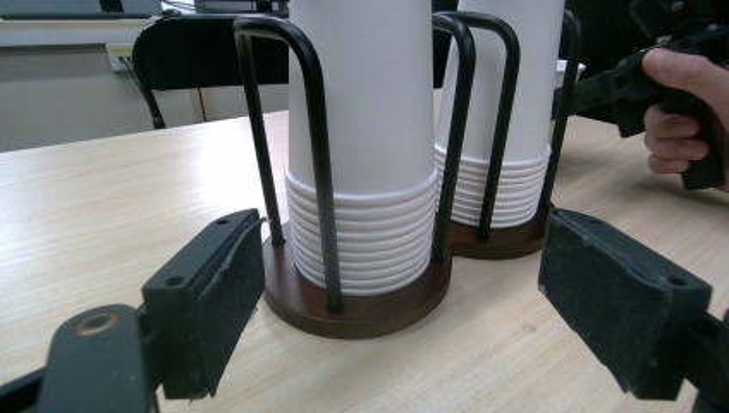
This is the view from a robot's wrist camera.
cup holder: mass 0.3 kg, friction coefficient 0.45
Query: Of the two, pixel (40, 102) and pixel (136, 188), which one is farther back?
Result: pixel (40, 102)
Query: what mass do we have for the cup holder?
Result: The cup holder's mass is given as 0.3 kg.
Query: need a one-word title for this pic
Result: Cups
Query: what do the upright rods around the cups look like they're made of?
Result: black metal
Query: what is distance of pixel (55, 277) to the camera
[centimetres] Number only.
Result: 20.8
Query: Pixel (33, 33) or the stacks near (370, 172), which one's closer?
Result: stacks near (370, 172)
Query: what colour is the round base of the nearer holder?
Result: dark brown
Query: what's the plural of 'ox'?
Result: oxen
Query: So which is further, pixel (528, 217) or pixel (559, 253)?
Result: pixel (528, 217)
